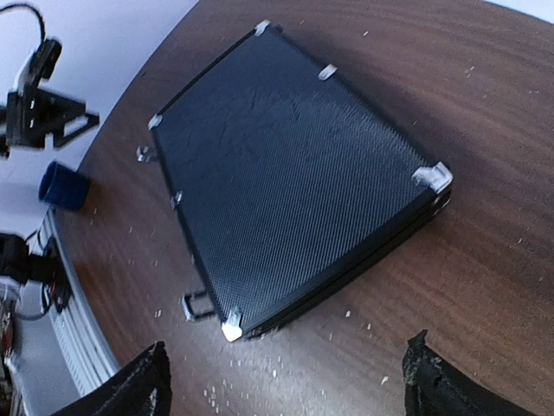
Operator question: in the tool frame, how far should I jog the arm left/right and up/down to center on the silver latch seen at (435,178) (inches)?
The gripper should go 4.0 inches to the right and 1.3 inches up.

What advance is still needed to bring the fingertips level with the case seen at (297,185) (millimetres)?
Around 150 millimetres forward.

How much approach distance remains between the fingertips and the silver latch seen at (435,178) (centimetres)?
Something like 10.8 centimetres.

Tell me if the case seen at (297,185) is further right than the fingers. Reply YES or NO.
YES

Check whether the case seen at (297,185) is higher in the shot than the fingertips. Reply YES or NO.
YES.

